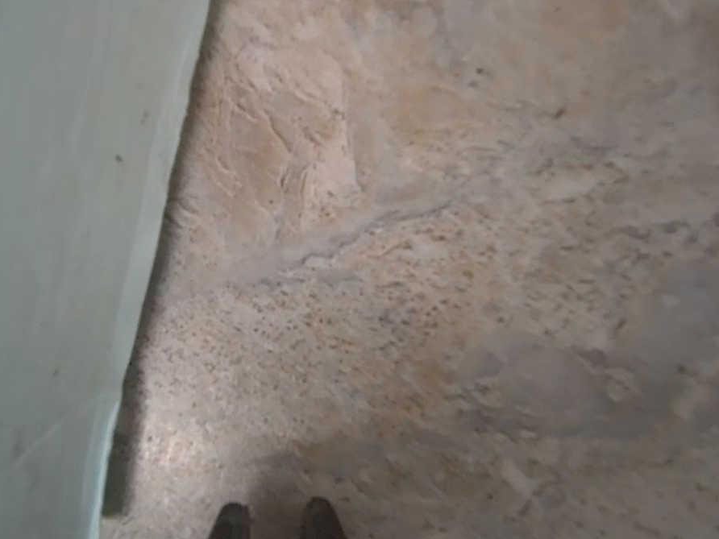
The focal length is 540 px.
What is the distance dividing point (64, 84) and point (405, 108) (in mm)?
56

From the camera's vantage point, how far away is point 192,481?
0.102 m

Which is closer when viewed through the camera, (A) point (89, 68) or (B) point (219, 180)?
(A) point (89, 68)

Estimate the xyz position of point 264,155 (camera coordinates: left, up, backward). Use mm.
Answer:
(18, 19, -97)

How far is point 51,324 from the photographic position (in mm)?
80

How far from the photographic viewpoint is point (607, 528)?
10.2 cm

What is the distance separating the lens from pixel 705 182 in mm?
98

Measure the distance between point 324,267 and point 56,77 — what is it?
5.3 cm

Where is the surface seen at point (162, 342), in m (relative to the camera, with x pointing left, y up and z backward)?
(0.038, -0.013, -0.100)

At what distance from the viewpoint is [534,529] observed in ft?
0.336

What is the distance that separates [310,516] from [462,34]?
3.14 inches

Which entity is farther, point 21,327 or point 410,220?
point 410,220

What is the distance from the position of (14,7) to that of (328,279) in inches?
2.48

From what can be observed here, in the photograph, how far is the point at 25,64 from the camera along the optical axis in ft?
0.213

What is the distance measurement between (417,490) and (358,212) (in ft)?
0.153

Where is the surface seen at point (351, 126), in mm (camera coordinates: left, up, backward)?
(2, 24, -97)

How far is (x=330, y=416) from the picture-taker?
0.330 feet

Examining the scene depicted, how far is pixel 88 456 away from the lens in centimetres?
9.6

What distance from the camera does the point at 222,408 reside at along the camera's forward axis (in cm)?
10.0

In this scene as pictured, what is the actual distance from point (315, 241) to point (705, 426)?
0.069 metres
